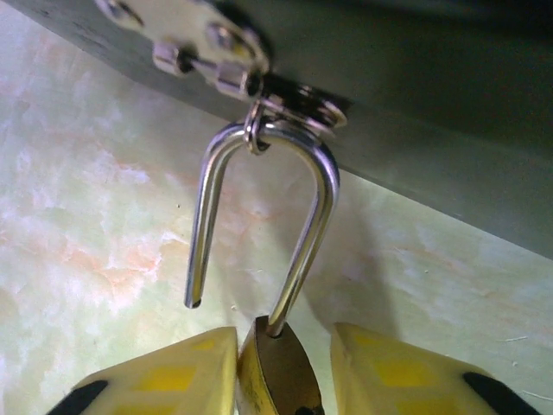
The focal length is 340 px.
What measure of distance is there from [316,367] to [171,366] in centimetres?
4.6

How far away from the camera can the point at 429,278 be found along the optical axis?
9.0cm

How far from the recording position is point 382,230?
9.7cm

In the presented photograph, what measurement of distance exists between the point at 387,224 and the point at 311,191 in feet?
0.083

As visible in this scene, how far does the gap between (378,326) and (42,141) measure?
18.1 centimetres

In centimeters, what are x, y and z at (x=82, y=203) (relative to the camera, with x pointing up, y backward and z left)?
(0.2, -15.2, 8.9)

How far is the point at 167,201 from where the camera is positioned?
0.131 m

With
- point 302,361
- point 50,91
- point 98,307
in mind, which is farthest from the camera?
point 50,91

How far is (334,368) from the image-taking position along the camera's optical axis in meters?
0.085

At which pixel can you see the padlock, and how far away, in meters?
(275, 373), 0.077 meters

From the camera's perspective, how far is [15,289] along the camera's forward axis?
0.538ft

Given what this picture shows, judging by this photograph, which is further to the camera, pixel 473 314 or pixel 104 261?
pixel 104 261

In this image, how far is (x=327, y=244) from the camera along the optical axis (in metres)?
0.103

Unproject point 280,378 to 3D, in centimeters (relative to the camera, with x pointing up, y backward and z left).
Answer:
(-3.9, -7.6, 0.0)

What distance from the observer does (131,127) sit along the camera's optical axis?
14.5 cm

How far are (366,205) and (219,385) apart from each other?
0.203 feet

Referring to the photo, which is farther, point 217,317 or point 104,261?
point 104,261

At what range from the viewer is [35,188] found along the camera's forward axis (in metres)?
0.168
